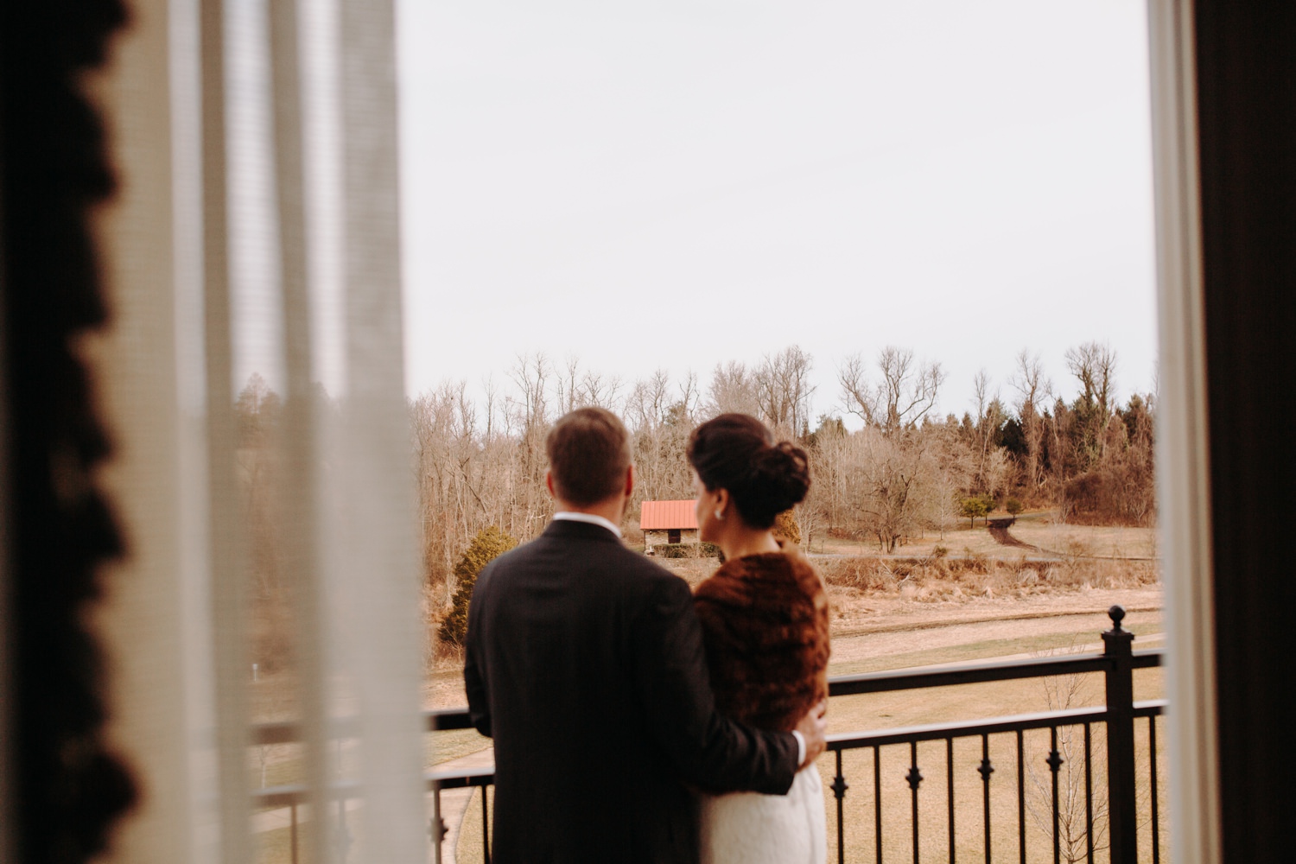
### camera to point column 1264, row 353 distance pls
1.84 meters

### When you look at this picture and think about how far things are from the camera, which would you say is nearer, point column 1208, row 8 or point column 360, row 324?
Point column 360, row 324

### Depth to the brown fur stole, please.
1.67 meters

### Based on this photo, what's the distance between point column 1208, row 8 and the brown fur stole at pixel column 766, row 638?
1.80 meters

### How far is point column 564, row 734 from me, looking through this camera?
1.58 meters

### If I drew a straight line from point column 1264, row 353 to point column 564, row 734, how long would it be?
1.84 meters

